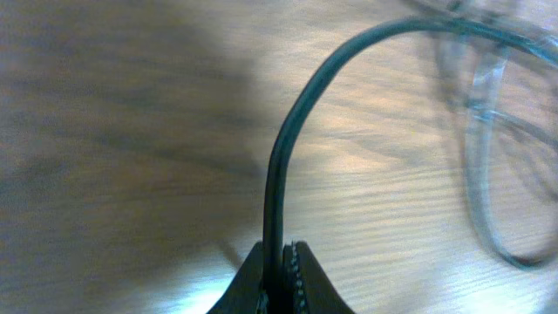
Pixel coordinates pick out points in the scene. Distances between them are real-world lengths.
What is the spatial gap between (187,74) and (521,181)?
223mm

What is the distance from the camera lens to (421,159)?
0.156 m

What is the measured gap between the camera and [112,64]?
10.0 centimetres

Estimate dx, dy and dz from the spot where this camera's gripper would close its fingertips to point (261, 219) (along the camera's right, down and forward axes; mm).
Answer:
(-8, -8, 24)

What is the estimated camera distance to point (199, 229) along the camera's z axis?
0.110m

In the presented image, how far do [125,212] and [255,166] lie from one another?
0.051 meters

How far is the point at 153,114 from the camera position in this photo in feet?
0.343

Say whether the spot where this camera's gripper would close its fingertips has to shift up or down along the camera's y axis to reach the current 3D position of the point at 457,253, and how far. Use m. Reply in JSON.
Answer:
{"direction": "down", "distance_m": 0.023}

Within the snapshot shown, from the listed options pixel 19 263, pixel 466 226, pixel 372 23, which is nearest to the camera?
pixel 19 263

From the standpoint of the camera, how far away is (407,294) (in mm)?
149

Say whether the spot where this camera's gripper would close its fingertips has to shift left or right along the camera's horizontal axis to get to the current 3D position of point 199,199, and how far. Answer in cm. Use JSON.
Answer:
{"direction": "left", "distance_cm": 3.1}

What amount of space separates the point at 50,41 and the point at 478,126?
21.8cm

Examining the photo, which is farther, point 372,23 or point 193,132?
point 372,23

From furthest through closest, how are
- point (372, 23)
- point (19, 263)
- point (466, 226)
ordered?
1. point (466, 226)
2. point (372, 23)
3. point (19, 263)

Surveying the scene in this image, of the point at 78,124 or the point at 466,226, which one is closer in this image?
the point at 78,124

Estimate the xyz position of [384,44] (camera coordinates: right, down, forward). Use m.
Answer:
(0.055, -0.060, 0.149)

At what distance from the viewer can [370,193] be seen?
5.58 inches

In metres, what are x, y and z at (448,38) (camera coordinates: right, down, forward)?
(0.100, -0.071, 0.169)

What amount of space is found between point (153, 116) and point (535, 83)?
25.5cm

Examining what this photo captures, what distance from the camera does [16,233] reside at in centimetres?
8.8

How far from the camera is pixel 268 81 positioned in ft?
0.403

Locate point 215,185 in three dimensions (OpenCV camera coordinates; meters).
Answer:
(-0.026, 0.011, 0.113)

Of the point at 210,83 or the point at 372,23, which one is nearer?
the point at 210,83

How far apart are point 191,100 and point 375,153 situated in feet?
0.300

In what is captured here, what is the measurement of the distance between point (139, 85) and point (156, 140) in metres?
0.021

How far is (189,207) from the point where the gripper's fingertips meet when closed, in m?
0.040

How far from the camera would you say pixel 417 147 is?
15.5cm
